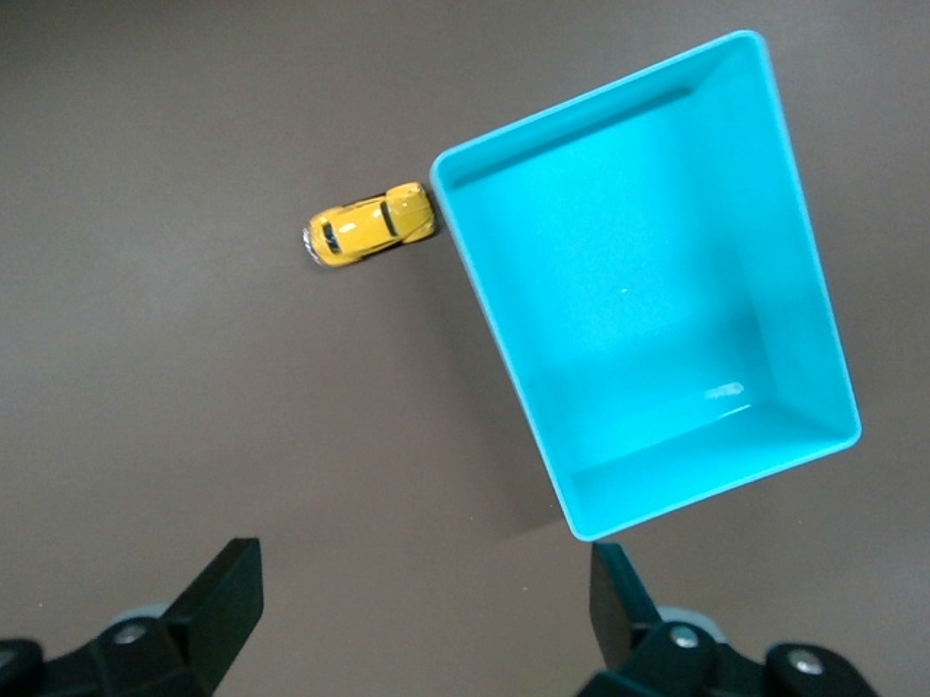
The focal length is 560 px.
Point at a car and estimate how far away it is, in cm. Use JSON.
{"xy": [369, 224], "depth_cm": 47.7}
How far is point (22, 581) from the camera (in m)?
0.568
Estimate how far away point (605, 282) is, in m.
0.504
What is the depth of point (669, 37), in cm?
46.8
